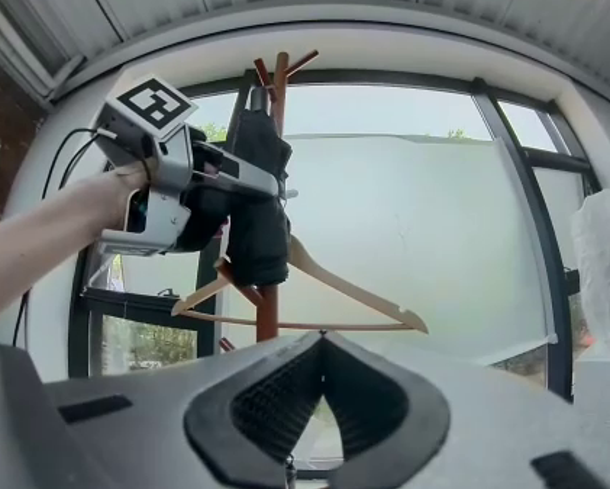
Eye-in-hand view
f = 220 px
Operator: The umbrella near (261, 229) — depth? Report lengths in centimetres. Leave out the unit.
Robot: 24.1
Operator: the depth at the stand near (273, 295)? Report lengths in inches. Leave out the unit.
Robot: 12.2
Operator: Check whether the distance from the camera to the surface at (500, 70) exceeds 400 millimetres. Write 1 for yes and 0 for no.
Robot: 1
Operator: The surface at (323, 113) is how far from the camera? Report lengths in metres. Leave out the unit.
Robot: 1.201
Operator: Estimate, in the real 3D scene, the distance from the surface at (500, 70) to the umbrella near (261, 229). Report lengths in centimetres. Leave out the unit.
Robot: 204.6
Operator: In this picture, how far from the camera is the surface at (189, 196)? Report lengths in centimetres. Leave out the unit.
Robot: 20.3
